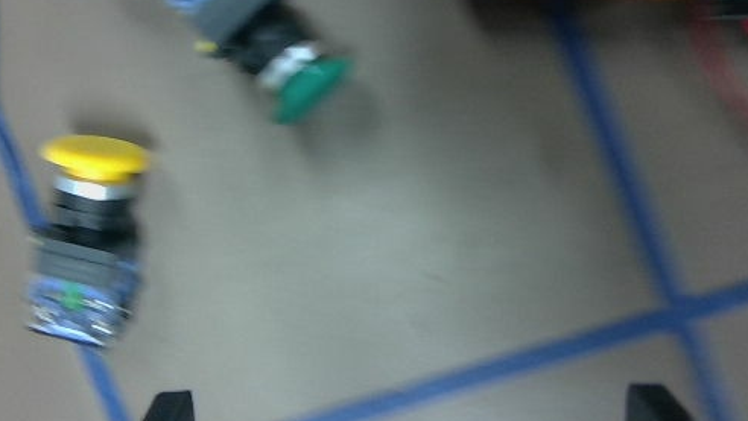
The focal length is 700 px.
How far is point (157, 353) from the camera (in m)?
0.312
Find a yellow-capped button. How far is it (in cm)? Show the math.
Position in the image: (104, 160)
Edge pixels: (41, 151), (148, 166)
Apparent size = sqrt((148 - 41)^2 + (166 - 151)^2) = 108 px
Actual size ≈ 4.2 cm
Depth = focal length * actual size / apparent size = 700 * 4.2 / 108 = 27.2 cm
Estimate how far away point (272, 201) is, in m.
0.301
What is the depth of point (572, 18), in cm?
28.3
